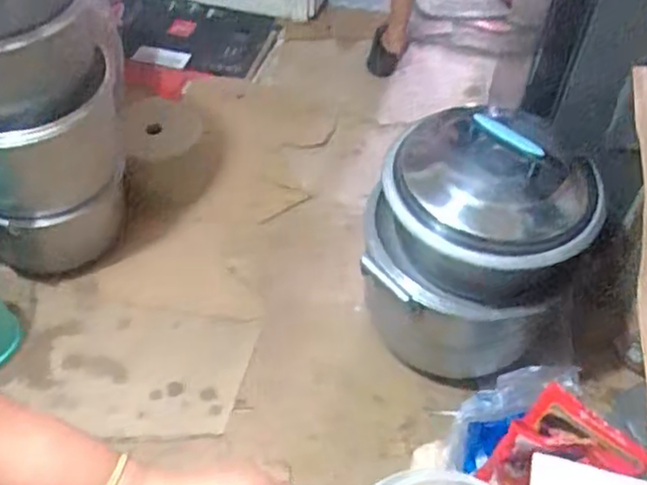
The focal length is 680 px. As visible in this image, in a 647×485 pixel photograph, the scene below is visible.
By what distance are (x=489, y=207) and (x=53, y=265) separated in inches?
36.88

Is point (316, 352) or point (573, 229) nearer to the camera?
point (573, 229)

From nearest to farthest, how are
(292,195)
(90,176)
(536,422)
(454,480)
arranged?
(454,480) < (536,422) < (90,176) < (292,195)

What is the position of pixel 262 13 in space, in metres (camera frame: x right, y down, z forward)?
(-0.215, -0.804, 2.389)

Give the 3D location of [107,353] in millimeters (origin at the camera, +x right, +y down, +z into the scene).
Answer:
(-450, 231, 1417)

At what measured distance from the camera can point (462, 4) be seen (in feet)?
8.625

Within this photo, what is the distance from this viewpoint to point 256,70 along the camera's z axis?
6.741 ft

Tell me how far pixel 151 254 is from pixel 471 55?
4.002 feet

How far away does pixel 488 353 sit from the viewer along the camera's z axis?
1.317 meters

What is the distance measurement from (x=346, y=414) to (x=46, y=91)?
0.826 m

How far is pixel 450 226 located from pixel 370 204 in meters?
0.274

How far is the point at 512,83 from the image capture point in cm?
165.7

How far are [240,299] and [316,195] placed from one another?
0.369 metres

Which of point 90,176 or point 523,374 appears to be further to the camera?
point 90,176

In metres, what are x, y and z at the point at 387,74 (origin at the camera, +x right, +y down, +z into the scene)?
(0.201, -0.528, 2.136)

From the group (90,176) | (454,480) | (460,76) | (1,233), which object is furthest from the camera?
(460,76)

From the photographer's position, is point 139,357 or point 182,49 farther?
point 182,49

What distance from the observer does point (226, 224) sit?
1723 mm

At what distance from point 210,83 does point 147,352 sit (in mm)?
945

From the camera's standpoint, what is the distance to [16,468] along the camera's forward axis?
33.2cm

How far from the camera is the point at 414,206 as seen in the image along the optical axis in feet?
4.032

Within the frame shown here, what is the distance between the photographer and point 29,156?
1.225 m

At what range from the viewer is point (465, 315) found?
3.961 feet
